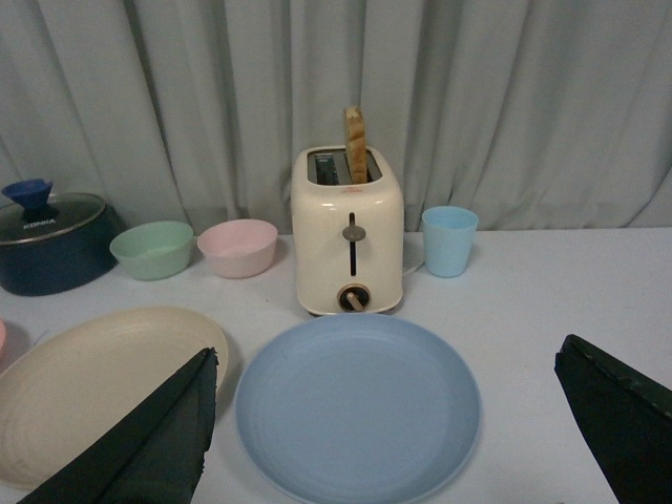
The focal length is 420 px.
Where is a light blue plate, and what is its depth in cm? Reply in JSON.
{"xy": [357, 403], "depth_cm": 39.8}
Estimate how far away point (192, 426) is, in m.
0.081
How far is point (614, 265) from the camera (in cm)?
60.7
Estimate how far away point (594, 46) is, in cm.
53.6
